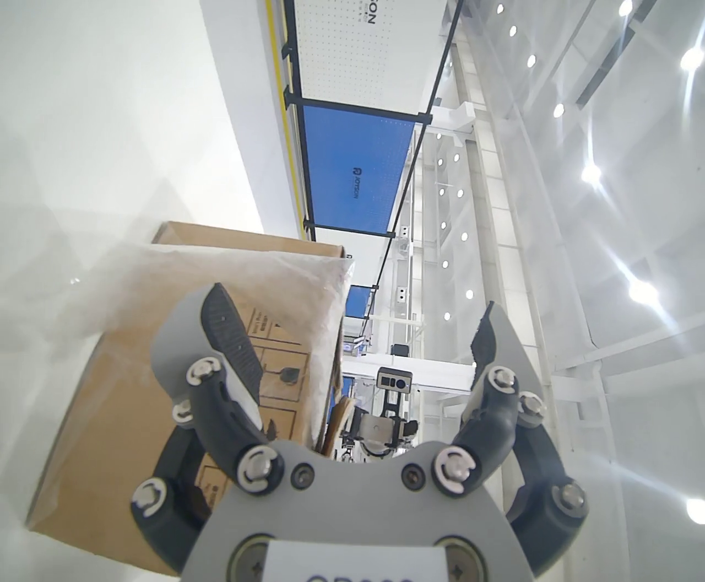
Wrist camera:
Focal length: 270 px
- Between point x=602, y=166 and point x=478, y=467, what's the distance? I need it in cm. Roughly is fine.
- around 602 cm
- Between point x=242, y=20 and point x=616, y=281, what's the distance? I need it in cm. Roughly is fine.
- around 561 cm
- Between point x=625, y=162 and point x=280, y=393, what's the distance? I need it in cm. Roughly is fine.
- around 575 cm
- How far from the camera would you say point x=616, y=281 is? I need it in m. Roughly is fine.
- around 4.00 m
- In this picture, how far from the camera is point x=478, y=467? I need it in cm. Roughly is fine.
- around 6 cm
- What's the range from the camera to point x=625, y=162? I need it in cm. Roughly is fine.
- around 366 cm
